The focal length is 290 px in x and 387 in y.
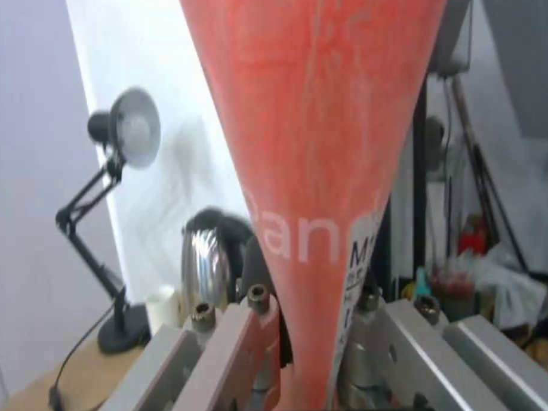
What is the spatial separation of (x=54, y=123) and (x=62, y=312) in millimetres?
479

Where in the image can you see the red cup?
[311, 167]

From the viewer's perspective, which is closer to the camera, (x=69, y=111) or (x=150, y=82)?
(x=150, y=82)

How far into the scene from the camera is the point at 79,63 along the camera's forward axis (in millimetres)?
943

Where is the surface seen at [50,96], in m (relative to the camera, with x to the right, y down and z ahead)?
(-0.705, -0.257, 0.905)

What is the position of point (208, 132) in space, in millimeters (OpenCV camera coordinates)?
(-153, -128, 676)

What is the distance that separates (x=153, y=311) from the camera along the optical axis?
642mm

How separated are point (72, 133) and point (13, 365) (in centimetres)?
57.6

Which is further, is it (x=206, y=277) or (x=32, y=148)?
(x=32, y=148)

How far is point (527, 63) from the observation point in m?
1.109

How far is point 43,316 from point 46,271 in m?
0.114

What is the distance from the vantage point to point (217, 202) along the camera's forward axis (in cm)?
71.4

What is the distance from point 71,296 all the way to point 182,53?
778 mm

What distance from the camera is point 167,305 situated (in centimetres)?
65.0

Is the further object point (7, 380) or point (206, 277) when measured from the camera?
point (7, 380)

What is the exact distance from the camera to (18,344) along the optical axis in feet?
2.970

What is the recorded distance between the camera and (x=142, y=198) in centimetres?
89.7

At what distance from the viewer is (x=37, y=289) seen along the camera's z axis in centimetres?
93.0
